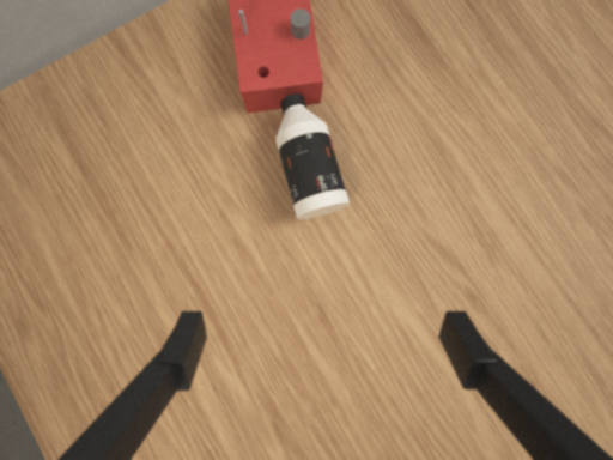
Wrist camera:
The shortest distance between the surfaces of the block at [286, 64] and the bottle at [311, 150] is 0.7 centimetres.
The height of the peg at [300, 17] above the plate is 2.0 centimetres.
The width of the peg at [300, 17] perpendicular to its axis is 2.3 centimetres.
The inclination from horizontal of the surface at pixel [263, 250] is 0°.
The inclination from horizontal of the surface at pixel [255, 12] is 0°.
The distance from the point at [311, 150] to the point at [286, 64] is 11.3 centimetres.
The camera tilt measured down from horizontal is 83°.
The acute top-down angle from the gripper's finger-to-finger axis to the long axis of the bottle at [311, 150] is 75°.
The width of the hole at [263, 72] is 1.4 centimetres.
